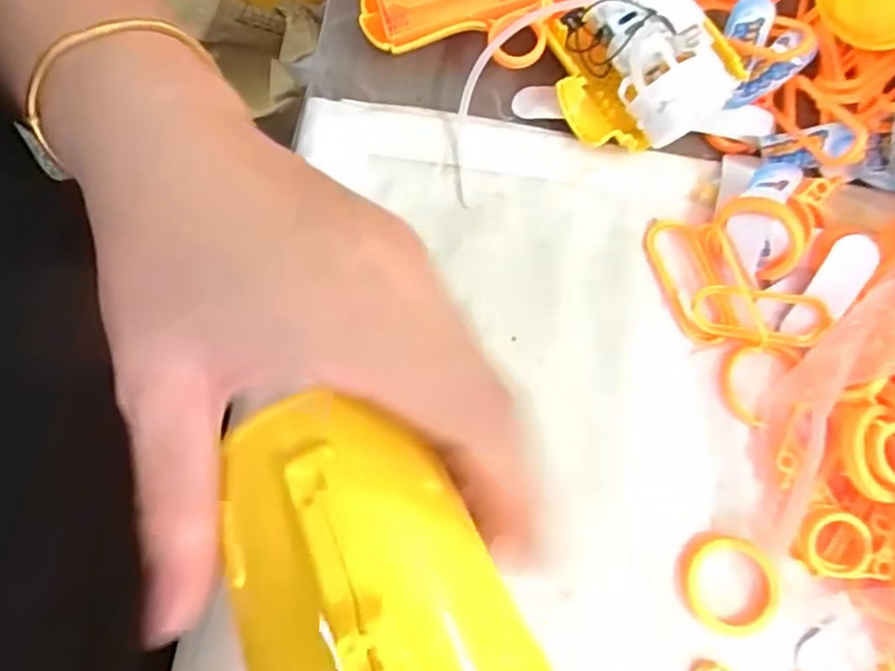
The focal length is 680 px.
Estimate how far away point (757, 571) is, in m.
0.25
